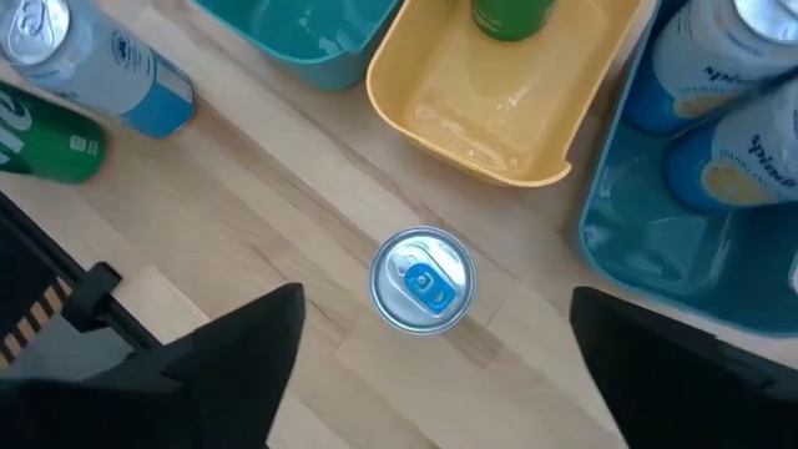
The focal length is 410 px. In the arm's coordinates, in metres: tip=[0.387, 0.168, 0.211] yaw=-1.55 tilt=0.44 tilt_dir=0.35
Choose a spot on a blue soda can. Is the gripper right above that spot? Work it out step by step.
Blue soda can: pixel (424, 281)
Where the gripper would land: (448, 277)
Error right in the image ~ -0.011 m
Error up in the image ~ -0.002 m
Image right, in the arm's axes = (cos(yaw), sin(yaw)) = (cos(-1.55), sin(-1.55)) = (0.021, -1.000)
Image up, in the arm's axes = (-sin(yaw), cos(yaw)) = (1.000, 0.021)
Move = error right * image right + error up * image up = -0.011 * (0.021, -1.000) + (-0.002) * (1.000, 0.021) = (-0.002, 0.011) m
Target = tip + move = (0.387, 0.168) + (-0.002, 0.011) = (0.385, 0.179) m
Length of the move = sqrt((-0.002)**2 + 0.011**2) = 0.011 m
Lined up (within 0.02 m)? 0.011 < 0.02, so yes
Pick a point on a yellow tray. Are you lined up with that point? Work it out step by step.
Yellow tray: pixel (491, 112)
Where the gripper would land: (448, 277)
Error right in the image ~ 0.032 m
Error up in the image ~ 0.124 m
Image right, in the arm's axes = (cos(yaw), sin(yaw)) = (cos(-1.55), sin(-1.55)) = (0.021, -1.000)
Image up, in the arm's axes = (-sin(yaw), cos(yaw)) = (1.000, 0.021)
Move = error right * image right + error up * image up = 0.032 * (0.021, -1.000) + 0.124 * (1.000, 0.021) = (0.125, -0.029) m
Target = tip + move = (0.387, 0.168) + (0.125, -0.029) = (0.512, 0.139) m
Length of the move = sqrt(0.125**2 + (-0.029)**2) = 0.128 m
Lined up (within 0.02 m)? 0.128 >= 0.02, so no
